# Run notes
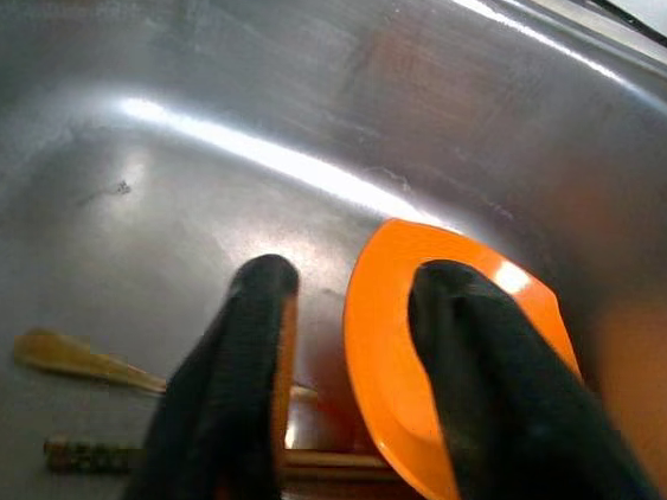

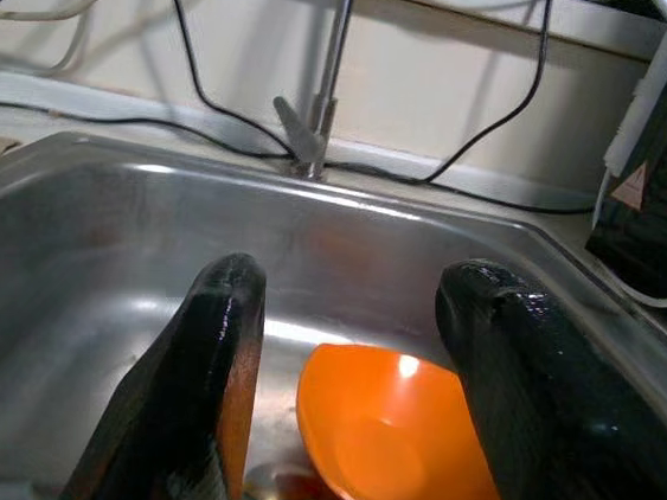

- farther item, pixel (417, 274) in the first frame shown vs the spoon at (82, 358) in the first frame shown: The spoon at (82, 358) in the first frame shown.
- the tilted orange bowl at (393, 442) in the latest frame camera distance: 464 millimetres.
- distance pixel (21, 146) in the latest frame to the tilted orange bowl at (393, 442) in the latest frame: 461 millimetres.
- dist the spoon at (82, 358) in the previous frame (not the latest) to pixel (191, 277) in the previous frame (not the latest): 81 millimetres.
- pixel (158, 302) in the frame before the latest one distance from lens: 294 millimetres.
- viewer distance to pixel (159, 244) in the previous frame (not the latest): 316 millimetres.
